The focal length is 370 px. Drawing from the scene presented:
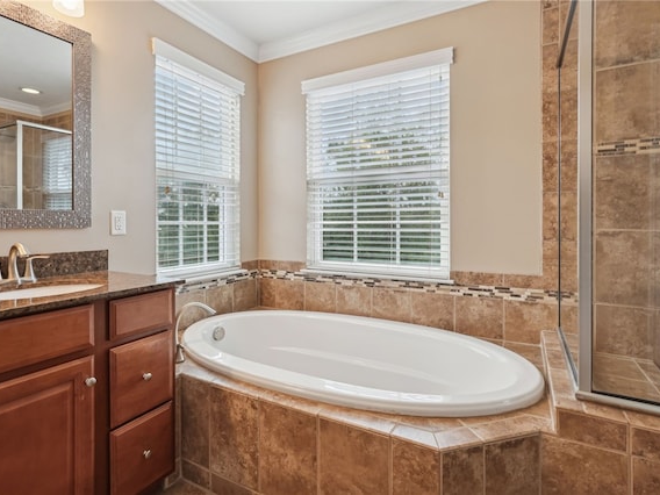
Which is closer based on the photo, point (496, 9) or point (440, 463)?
point (440, 463)

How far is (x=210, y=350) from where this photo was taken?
182 centimetres

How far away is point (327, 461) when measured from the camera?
132cm

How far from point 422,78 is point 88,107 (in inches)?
74.4

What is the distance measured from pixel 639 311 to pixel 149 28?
2.87 metres

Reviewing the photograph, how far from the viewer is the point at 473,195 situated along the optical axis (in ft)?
7.33

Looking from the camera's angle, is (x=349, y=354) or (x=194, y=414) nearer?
(x=194, y=414)

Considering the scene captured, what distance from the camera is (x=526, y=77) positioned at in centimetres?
207

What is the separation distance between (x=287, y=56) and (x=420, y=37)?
1.01 metres

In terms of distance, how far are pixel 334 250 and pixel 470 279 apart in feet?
3.13

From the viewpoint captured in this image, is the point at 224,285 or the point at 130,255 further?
the point at 224,285

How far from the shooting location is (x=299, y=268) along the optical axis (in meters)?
2.80

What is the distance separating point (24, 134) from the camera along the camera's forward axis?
1548 millimetres

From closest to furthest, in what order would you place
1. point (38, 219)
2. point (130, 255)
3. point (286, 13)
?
point (38, 219), point (130, 255), point (286, 13)

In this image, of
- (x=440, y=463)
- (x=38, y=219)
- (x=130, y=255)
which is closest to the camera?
(x=440, y=463)

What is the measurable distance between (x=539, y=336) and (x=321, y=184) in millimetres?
1681

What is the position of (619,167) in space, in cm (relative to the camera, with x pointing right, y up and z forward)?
(123, 34, 162)

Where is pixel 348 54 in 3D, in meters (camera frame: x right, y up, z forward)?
(0.12, 1.35, 2.59)

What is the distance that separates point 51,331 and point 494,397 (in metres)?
1.49

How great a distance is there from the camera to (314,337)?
246 centimetres

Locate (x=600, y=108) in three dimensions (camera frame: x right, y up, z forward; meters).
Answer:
(1.07, 0.55, 1.51)

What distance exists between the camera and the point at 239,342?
2392mm

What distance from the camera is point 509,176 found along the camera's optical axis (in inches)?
84.0
